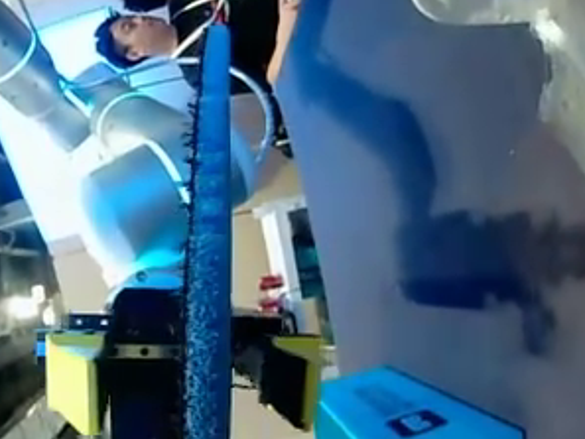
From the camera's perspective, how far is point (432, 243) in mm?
469

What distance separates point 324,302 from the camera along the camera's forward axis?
1.86 meters

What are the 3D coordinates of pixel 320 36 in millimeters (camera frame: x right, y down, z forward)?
(57, -312, 662)

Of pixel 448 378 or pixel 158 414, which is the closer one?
pixel 158 414

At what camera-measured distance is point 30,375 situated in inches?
181.71

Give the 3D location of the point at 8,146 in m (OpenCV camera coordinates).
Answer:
(-1.247, -0.396, 1.561)

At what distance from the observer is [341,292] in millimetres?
850

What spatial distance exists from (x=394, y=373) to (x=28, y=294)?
6.03m

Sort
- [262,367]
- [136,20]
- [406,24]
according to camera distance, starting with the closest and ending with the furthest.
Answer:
1. [262,367]
2. [406,24]
3. [136,20]

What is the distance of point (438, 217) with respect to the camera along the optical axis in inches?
17.61

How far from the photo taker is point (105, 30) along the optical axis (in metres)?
1.31

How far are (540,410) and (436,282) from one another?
0.20 m

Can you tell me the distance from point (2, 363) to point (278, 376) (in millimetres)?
5649

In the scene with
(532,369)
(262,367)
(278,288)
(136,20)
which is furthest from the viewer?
(278,288)

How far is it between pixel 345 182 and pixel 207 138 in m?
0.65

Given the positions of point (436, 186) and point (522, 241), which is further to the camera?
point (436, 186)

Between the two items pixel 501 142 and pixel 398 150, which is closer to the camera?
pixel 501 142

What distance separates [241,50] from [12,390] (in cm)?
521.3

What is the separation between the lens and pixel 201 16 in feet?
4.39

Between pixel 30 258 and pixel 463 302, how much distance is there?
6.41m

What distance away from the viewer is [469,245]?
15.49 inches

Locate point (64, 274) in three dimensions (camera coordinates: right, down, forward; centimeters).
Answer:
(-127.9, 27.7, 208.3)

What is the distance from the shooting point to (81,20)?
1464mm
